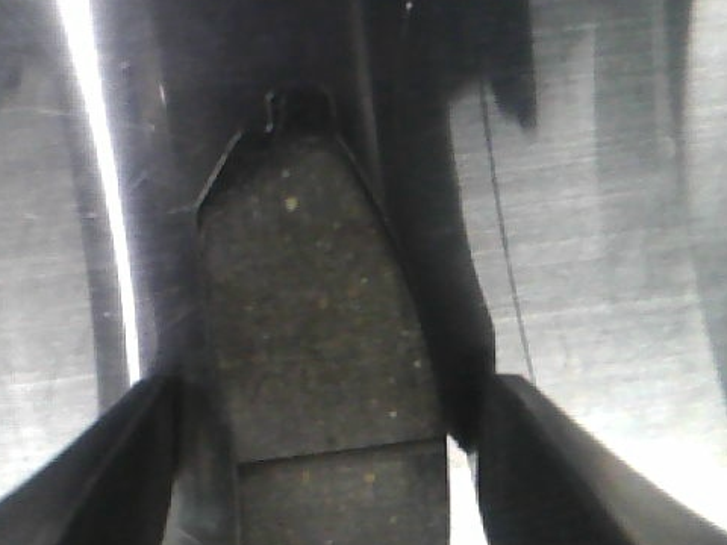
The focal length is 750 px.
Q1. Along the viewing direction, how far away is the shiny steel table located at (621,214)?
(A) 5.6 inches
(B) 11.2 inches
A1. (A)

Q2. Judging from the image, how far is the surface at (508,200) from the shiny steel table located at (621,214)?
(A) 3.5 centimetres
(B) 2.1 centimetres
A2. (B)

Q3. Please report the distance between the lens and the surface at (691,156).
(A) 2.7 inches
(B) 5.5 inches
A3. (B)

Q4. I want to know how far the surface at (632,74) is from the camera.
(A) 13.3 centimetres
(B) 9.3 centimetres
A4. (A)

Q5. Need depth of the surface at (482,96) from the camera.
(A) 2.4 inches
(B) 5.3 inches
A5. (B)

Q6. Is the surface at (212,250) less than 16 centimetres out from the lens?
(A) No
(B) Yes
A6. (B)

